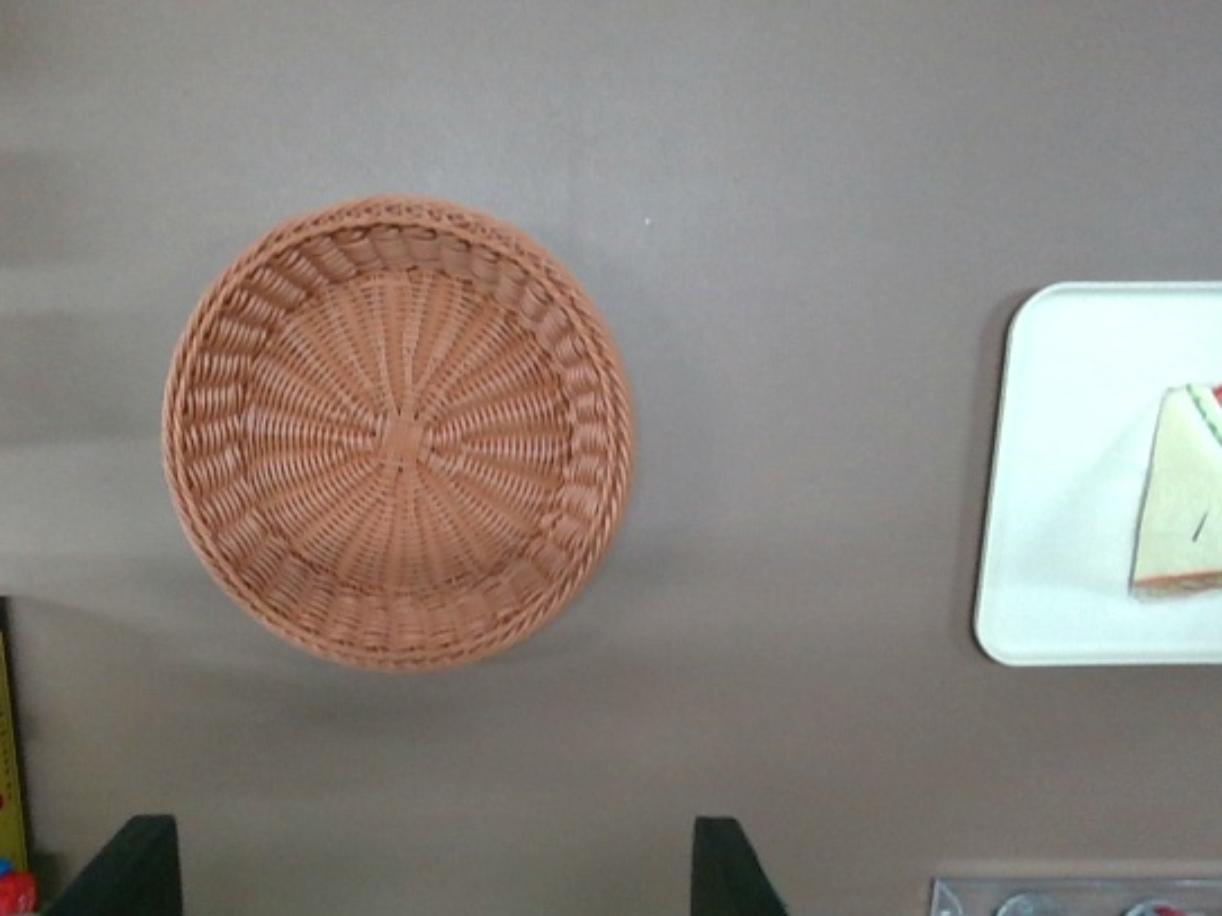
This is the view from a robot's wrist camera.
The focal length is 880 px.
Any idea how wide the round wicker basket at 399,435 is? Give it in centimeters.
Probably around 29.0 cm.
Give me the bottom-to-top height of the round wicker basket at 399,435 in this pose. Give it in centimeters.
It's 5.2 cm tall.
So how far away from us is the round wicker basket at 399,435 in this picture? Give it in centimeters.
Somewhere near 58.4 cm.
